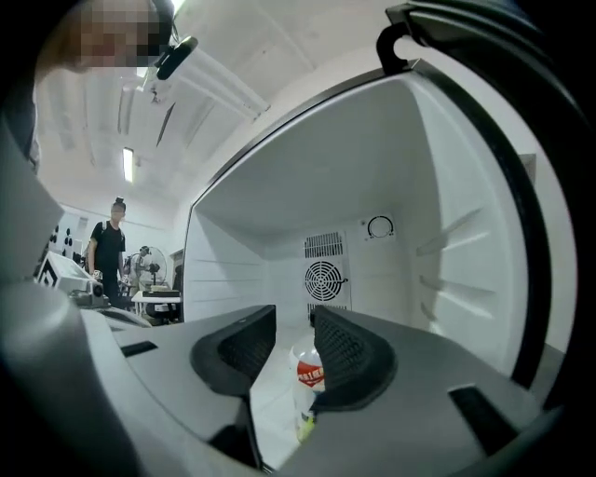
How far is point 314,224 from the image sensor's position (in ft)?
1.029

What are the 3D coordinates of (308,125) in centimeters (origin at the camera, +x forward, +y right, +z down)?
(10.8, 1.0, -10.1)

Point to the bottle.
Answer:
(307, 373)

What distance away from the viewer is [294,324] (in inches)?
12.17

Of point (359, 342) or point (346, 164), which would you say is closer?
point (359, 342)

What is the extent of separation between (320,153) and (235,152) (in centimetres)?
184.8

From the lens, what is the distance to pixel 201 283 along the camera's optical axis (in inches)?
9.58

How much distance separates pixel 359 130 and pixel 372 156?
3.5 cm

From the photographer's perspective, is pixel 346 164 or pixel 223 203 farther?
pixel 223 203

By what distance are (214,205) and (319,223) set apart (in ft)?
0.713

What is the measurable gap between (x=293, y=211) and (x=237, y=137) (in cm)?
206.6

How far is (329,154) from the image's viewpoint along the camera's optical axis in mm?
136

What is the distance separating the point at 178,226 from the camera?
8.805 feet

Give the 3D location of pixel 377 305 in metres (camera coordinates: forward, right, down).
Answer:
(0.221, 0.145, 0.126)

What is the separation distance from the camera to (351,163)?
0.144 metres

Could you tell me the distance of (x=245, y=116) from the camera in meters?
1.400

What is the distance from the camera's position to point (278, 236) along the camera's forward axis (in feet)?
1.250

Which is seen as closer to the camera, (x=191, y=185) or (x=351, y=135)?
(x=351, y=135)
